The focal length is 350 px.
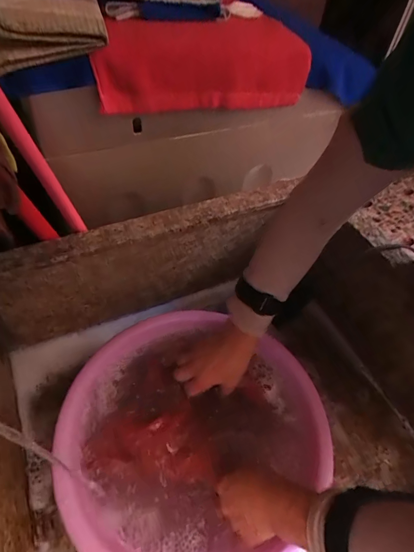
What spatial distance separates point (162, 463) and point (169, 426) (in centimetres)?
4.3

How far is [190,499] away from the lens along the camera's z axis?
0.424 metres

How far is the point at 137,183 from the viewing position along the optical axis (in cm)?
56.2

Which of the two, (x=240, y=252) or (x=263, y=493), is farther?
(x=240, y=252)

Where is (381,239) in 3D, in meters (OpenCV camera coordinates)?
(0.261, -0.055, 0.526)

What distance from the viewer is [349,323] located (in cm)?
64.9

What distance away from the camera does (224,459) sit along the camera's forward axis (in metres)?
0.435

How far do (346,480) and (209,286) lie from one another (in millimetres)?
390

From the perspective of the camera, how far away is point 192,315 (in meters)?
0.553

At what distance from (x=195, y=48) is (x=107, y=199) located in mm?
252

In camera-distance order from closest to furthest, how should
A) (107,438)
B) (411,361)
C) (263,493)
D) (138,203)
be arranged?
1. (263,493)
2. (107,438)
3. (411,361)
4. (138,203)

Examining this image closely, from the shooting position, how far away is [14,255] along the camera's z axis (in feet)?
1.492

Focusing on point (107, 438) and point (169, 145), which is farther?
point (169, 145)

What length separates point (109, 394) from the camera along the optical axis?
1.567 feet

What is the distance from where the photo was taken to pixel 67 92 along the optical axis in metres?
0.409

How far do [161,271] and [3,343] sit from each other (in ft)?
0.895

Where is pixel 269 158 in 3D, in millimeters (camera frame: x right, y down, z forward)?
(115, -216, 642)

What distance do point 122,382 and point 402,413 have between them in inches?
17.89

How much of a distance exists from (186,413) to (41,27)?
20.07 inches

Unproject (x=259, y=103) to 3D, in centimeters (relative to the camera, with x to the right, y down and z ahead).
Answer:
(8.1, -26.8, 54.4)

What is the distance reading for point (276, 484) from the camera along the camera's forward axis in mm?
366

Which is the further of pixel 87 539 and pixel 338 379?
pixel 338 379

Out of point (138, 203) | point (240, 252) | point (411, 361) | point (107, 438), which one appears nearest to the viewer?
point (107, 438)
